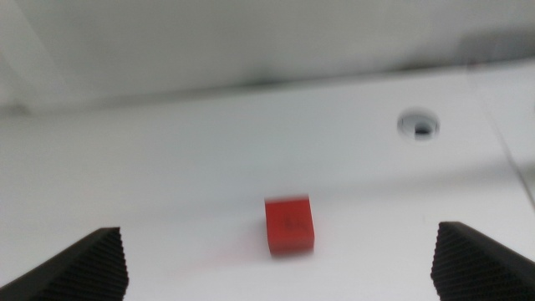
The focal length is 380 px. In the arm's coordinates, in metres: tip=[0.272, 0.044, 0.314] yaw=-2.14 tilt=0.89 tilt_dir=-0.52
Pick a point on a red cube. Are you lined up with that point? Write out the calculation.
Red cube: at (288, 216)
Spot straight below the gripper: below the image
Error right in the image ≈ 0.001 m
Error up in the image ≈ 0.112 m
Image right, in the arm's axes = (cos(yaw), sin(yaw)) = (cos(-2.14), sin(-2.14)) = (-0.539, -0.842)
Image up, in the arm's axes = (-sin(yaw), cos(yaw)) = (0.842, -0.539)
Move = error right × image right + error up × image up = 0.001 × (-0.539, -0.842) + 0.112 × (0.842, -0.539) = (0.094, -0.061) m
Target = tip + move = (0.272, 0.044) + (0.094, -0.061) = (0.366, -0.017) m
Length of the move = √(0.094² + (-0.061)²) = 0.112 m
Lined up (within 0.02 m)? 0.112 ≥ 0.02, so no
